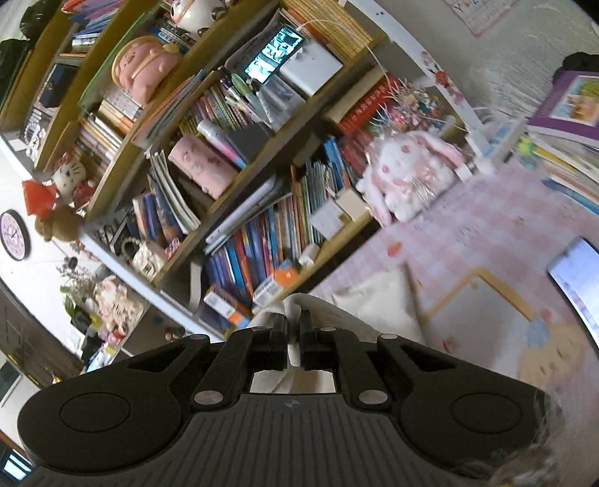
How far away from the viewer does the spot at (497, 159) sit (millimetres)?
398 mm
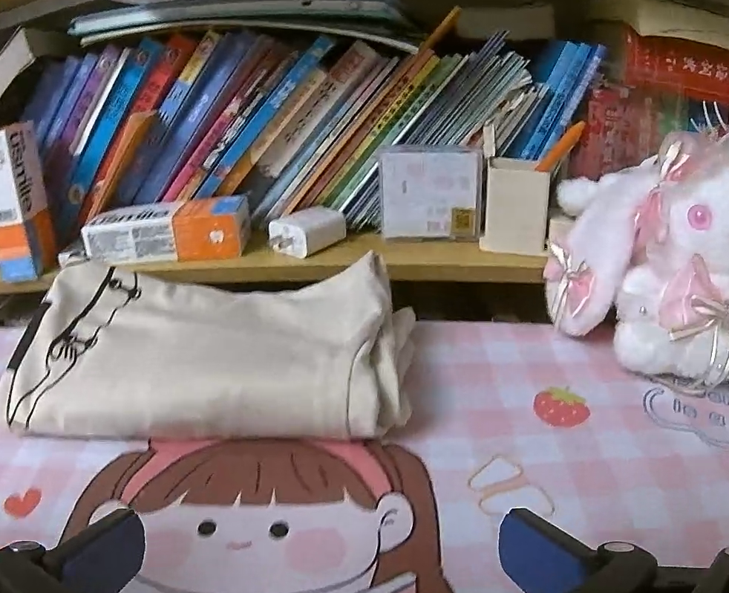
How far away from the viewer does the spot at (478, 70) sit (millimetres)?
434 mm
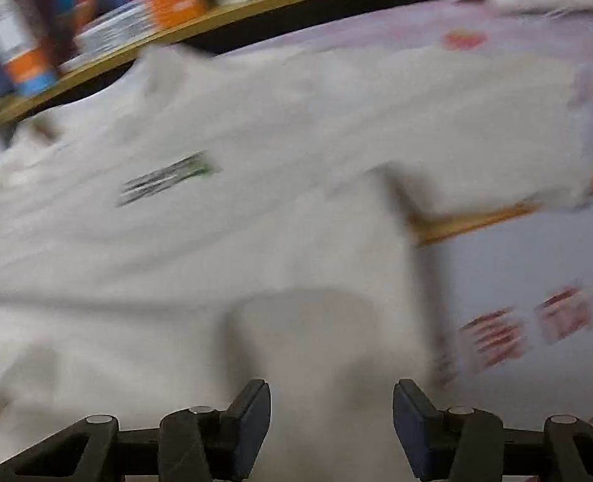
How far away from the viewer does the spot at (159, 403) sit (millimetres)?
216 mm
